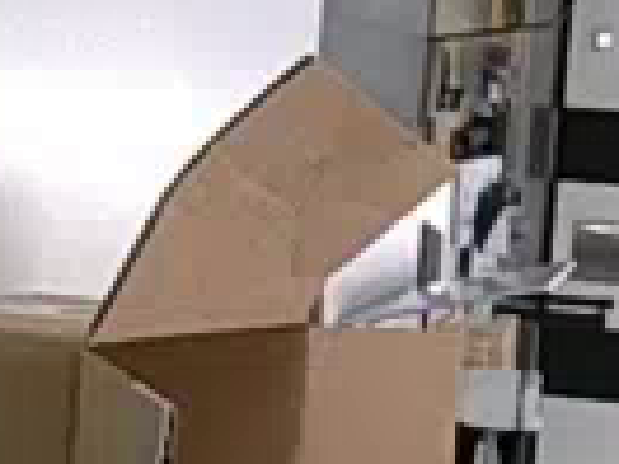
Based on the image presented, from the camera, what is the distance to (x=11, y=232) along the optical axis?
415mm

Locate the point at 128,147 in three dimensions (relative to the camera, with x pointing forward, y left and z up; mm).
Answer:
(481, 77, 36)

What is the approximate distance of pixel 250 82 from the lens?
58.7 cm

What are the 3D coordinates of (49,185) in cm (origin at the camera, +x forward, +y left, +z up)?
(43.2, 9.9, 1.7)

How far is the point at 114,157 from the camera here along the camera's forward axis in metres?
0.472

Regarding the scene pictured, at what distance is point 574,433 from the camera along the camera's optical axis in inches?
402.62

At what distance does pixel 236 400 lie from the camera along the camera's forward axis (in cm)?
34.1

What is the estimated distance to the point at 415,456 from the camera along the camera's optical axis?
37.7cm

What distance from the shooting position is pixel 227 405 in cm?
34.2

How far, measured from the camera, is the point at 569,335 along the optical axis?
10.304 metres

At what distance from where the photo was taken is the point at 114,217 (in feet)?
1.553
